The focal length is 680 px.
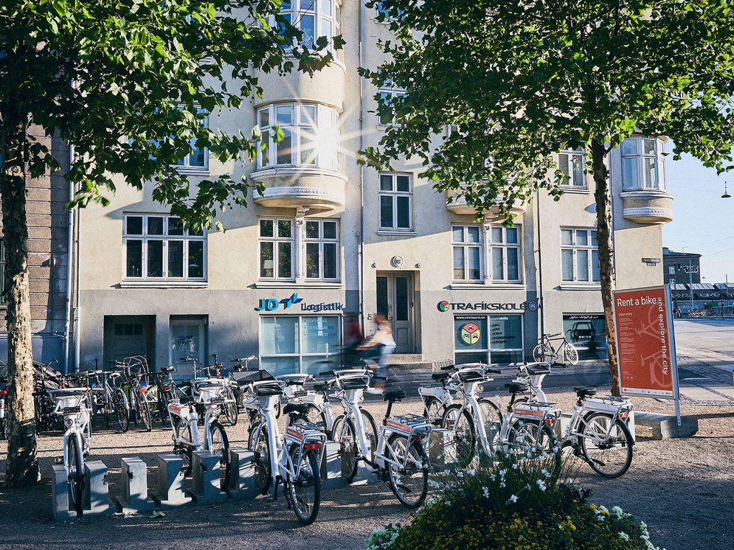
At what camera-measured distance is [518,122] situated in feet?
38.5

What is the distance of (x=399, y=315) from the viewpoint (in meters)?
24.1

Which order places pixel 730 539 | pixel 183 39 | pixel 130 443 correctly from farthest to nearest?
pixel 130 443 > pixel 183 39 > pixel 730 539

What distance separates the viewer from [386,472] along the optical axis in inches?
305

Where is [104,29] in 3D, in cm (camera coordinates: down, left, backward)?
(-269, 288, -734)

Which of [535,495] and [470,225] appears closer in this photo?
[535,495]

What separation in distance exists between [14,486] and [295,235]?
1403 cm

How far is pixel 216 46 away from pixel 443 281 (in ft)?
53.3

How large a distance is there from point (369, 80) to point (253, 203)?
18.6ft

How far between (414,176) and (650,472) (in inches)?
629

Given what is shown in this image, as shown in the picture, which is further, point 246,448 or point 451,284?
point 451,284

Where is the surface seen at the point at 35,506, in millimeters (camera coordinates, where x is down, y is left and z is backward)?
(2649, 3794, -7715)

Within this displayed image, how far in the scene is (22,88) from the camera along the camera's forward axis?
28.4 ft

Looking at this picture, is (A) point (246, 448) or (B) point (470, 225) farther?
(B) point (470, 225)

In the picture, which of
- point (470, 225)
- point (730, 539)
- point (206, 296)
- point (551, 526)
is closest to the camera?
point (551, 526)

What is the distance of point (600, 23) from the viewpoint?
12062 millimetres

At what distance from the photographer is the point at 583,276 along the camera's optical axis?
26781 millimetres

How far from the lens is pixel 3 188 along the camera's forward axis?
8.78 m

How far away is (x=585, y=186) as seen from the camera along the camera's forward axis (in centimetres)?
2704

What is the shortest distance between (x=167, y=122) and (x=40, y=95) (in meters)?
1.69

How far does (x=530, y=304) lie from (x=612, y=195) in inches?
233

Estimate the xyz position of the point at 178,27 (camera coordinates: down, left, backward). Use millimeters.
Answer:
(-2995, 2276, -8147)

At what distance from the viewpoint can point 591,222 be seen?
26.7m
